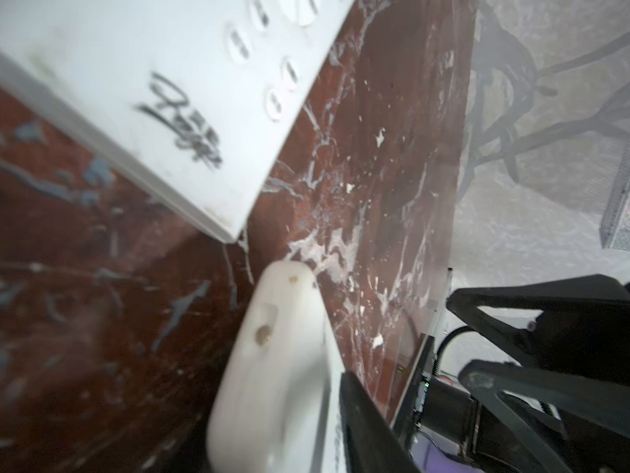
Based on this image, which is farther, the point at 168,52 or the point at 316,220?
the point at 316,220

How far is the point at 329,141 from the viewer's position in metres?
0.13

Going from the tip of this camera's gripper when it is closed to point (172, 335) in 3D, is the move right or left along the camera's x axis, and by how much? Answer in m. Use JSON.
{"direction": "left", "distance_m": 0.031}

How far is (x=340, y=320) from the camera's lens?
0.17 m

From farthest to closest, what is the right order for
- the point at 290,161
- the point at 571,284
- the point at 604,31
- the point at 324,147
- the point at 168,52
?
the point at 604,31 → the point at 571,284 → the point at 324,147 → the point at 290,161 → the point at 168,52

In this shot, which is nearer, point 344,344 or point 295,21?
point 295,21

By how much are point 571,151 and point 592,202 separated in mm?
88

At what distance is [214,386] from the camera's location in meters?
0.09

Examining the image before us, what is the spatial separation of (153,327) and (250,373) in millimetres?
29

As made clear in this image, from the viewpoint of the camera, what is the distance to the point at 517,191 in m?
0.54

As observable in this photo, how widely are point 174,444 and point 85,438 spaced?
0.03 metres

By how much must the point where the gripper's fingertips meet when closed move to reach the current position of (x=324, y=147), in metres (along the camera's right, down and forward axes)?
(0.013, -0.089, 0.031)

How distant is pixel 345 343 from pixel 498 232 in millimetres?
534

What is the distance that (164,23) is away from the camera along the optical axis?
0.145 feet

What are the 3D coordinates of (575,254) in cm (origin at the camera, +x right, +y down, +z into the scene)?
(46.9, 3.0, 52.5)

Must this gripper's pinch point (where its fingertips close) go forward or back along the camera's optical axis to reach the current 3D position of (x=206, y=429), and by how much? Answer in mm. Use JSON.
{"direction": "back", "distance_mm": 29}

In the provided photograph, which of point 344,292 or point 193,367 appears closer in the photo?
point 193,367

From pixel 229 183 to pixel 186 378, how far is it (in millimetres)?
57

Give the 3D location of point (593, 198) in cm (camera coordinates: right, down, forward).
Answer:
(46.4, -6.1, 48.8)

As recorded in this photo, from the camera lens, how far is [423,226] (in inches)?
12.88

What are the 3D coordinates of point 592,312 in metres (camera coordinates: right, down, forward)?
(0.144, 0.037, 0.153)

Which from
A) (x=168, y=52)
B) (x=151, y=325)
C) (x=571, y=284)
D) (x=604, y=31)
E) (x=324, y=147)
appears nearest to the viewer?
(x=168, y=52)

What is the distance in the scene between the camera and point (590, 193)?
1.602 feet

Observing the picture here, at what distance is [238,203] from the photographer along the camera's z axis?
0.07 metres

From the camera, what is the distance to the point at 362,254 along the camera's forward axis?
0.18 metres

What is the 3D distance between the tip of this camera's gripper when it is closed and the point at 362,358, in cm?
13.2

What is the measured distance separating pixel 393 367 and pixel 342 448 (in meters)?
0.21
